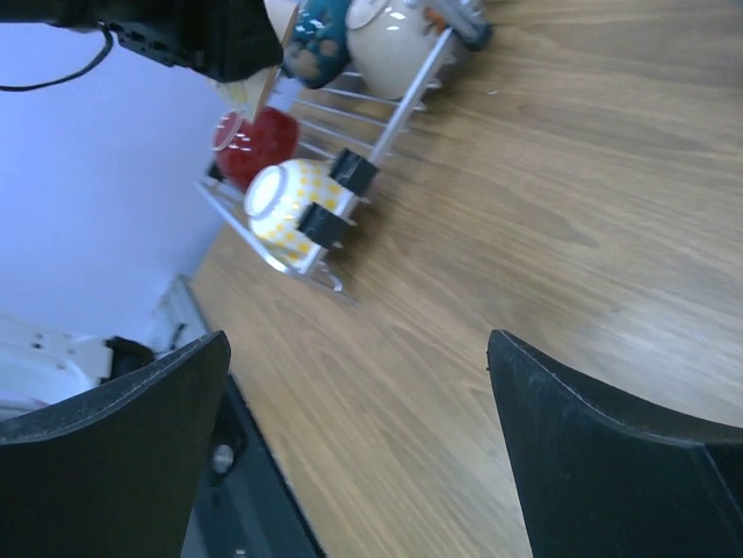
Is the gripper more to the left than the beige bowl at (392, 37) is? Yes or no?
yes

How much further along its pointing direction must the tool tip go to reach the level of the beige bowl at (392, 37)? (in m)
0.325 metres

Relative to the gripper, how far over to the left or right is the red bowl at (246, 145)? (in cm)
left 13.8 centimetres

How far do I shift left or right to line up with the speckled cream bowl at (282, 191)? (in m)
left 0.076 metres

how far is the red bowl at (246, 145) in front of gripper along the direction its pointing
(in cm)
37.5 centimetres

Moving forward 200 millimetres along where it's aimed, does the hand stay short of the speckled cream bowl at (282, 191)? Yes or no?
yes

